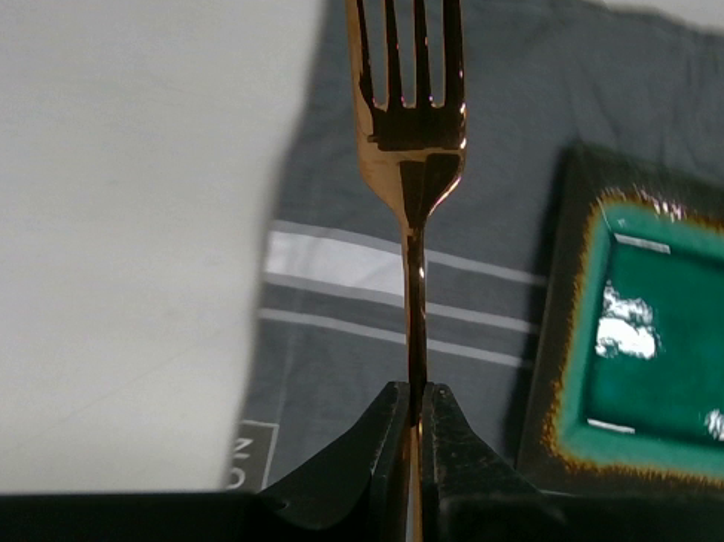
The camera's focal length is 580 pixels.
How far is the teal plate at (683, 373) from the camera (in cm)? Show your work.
Actual span ~ 18.7 cm
Edges: (666, 480), (714, 188)
Apparent span = sqrt((714 - 666)**2 + (480 - 188)**2) = 296 px
Distance from the camera = focal length * actual span / apparent span = 580 * 18.7 / 296 = 36.6 cm
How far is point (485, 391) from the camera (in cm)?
33.8
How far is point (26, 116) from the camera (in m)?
0.300
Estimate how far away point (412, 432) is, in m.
0.136
